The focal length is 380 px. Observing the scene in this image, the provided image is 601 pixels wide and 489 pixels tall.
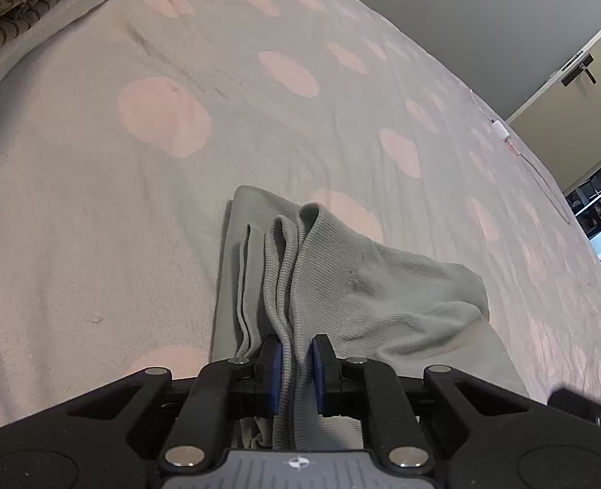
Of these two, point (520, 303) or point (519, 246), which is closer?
point (520, 303)

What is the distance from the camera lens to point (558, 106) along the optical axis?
1684 mm

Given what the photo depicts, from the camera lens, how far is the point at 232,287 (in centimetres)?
17.5

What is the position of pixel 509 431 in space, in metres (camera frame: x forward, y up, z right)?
(0.060, -0.036, 0.041)

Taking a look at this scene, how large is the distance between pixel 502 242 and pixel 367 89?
259 millimetres

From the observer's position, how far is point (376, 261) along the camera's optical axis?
20.8 cm

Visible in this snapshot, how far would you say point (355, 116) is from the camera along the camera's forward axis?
0.376 meters

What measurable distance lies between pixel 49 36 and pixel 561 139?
2.430 metres

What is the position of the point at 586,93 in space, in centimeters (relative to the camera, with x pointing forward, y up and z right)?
(157.9, 87.1, 162.7)

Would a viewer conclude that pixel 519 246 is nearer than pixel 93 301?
No

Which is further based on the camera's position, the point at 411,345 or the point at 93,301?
the point at 411,345

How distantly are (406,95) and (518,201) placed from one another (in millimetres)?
286

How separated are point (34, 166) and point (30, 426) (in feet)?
0.472

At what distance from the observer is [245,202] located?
20.8 cm

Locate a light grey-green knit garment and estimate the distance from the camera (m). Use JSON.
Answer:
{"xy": [362, 281], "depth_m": 0.195}

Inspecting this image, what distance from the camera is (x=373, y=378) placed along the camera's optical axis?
0.093 meters

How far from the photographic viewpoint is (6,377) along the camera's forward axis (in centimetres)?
10.0

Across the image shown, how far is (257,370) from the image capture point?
0.108 meters

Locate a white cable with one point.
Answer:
(501, 130)
